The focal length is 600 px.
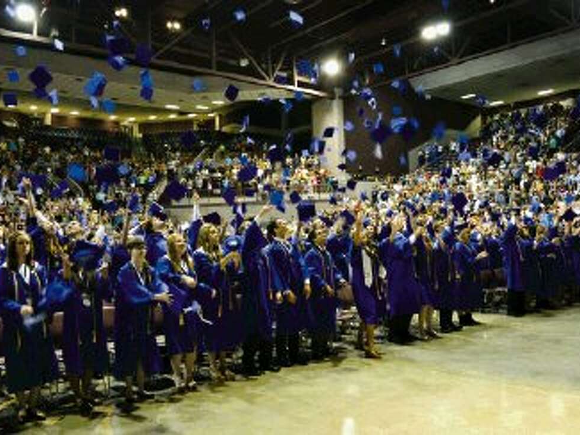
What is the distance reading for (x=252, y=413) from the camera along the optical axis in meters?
5.24

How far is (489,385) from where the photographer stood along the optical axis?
579 centimetres

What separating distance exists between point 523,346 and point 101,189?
17125 millimetres

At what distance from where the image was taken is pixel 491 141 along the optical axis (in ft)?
87.0

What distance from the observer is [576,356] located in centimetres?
698

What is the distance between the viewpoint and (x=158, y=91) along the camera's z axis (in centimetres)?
2483

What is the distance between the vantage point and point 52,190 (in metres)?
19.5

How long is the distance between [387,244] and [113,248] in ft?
12.0

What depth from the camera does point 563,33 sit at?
20586 mm

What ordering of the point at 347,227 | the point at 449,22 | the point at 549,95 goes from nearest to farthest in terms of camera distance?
1. the point at 347,227
2. the point at 449,22
3. the point at 549,95

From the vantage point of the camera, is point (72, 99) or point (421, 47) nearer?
point (421, 47)

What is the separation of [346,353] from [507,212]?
9.79m

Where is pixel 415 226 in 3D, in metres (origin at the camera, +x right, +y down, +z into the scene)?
(1.75, 0.12, 8.42)

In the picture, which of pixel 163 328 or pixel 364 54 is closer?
pixel 163 328

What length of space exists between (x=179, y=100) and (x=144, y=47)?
17804mm

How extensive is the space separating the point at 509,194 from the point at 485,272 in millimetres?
9718

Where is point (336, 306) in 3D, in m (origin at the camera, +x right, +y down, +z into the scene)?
(0.59, 1.12, 7.56)

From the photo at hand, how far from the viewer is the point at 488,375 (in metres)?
6.22

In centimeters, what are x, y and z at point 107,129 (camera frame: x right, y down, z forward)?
(-1129, -545, 3725)

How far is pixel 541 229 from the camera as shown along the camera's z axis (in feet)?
37.0

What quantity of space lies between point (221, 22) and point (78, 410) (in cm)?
1727

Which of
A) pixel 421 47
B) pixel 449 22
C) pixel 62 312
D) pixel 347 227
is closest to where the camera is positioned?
pixel 62 312

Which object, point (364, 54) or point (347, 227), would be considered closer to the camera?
point (347, 227)
